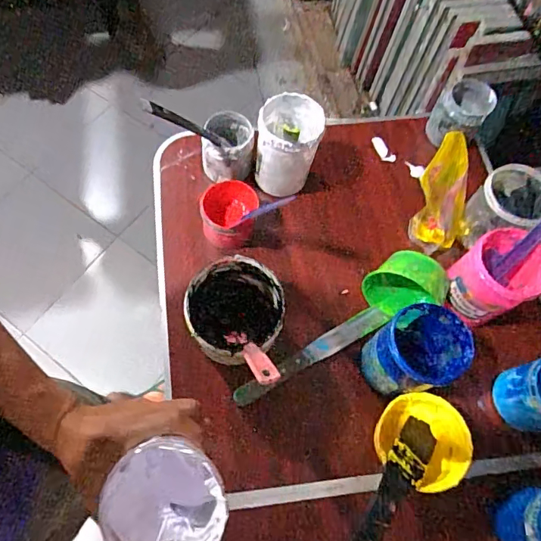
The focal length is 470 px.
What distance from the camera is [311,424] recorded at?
2.255ft

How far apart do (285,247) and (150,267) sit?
85.3cm

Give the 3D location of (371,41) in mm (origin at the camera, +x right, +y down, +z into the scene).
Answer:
(346, -789, 1606)

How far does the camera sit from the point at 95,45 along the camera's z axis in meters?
1.601

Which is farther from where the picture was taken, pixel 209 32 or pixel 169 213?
pixel 209 32

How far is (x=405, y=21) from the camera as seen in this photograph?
4.653ft

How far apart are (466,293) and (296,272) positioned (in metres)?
0.244

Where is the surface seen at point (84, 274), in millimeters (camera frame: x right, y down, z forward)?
(-631, 13, 1545)

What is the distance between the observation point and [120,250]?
1.502 metres

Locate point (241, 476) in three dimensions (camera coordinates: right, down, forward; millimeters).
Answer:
(-42, 282, 664)

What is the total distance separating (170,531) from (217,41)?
6.145 feet

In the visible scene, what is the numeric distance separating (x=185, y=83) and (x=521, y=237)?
1697mm

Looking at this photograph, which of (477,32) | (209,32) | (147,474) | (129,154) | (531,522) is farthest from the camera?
(209,32)

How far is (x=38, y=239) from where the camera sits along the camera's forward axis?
1.570 meters

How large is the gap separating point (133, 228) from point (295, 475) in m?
1.045

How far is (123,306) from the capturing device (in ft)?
5.018

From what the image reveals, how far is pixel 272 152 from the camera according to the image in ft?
2.240

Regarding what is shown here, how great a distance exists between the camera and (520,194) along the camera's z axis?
2.423ft

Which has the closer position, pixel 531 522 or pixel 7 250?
pixel 531 522

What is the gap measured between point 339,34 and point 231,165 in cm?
119.0

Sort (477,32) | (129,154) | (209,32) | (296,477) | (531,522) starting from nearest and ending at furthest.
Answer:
(531,522)
(296,477)
(477,32)
(129,154)
(209,32)

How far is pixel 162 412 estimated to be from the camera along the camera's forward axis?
441mm

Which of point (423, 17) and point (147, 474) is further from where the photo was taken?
point (423, 17)
